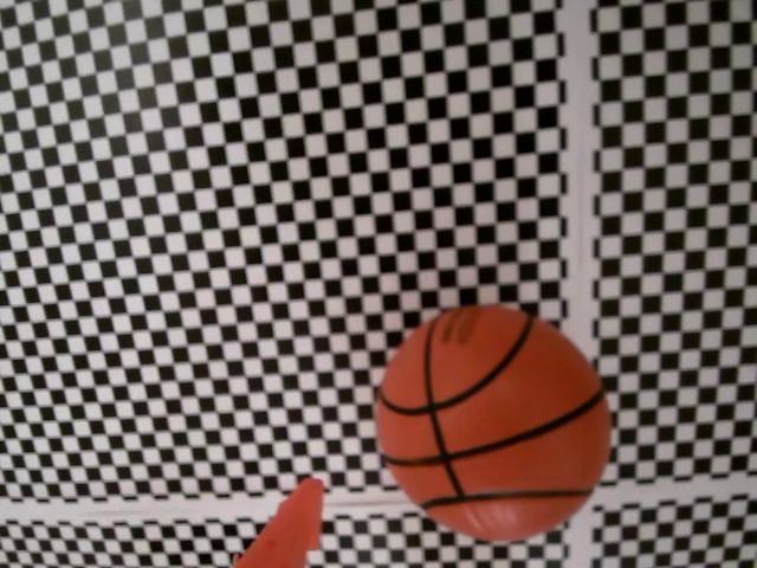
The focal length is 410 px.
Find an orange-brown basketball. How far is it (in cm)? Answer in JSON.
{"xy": [492, 417], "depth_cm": 9.7}
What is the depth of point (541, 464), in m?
0.095
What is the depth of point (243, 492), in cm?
17.0
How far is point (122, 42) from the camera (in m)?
0.140
